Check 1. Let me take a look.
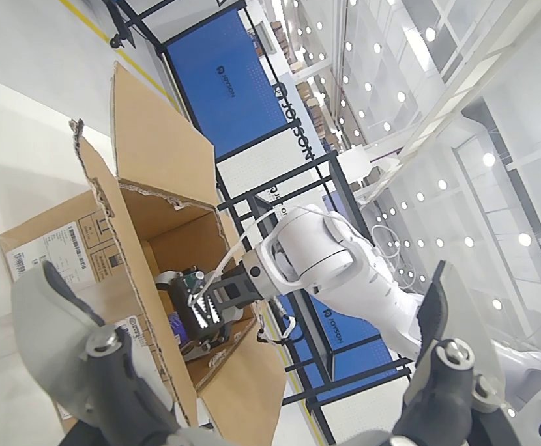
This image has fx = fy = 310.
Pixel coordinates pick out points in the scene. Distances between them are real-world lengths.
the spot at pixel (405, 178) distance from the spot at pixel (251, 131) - 3.85 meters
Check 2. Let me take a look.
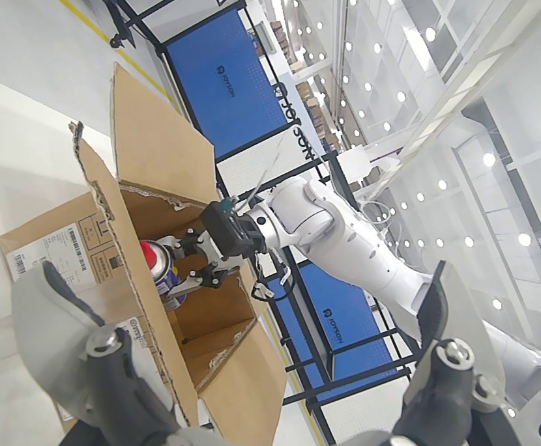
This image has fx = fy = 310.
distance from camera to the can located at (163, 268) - 0.40 meters
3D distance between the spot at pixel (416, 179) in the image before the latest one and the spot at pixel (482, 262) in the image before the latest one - 1.95 meters
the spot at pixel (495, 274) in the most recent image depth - 5.07 meters
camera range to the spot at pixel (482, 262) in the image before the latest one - 5.28 meters
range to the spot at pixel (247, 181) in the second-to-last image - 3.48 meters
